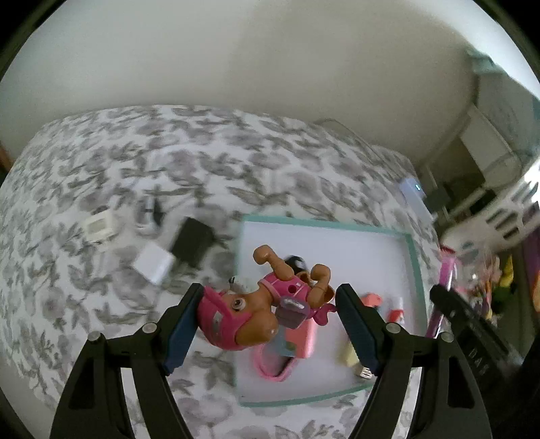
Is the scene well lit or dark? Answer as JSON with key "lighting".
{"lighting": "well lit"}
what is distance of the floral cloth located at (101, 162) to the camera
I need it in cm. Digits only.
29.3
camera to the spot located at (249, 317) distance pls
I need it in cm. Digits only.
9.3
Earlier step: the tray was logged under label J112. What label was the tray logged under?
Label J112
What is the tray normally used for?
It is used for holding or carrying small items.
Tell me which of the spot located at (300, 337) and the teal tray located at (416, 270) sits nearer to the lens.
spot located at (300, 337)
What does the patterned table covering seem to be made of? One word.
Fabric
